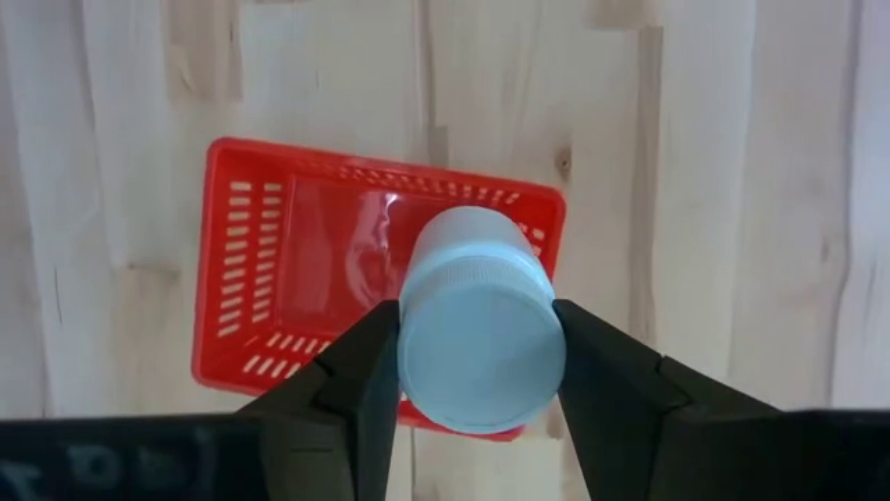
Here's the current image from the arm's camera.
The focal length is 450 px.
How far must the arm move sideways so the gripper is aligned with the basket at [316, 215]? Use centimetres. 8 centimetres to the left
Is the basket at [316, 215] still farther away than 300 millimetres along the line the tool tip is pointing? no
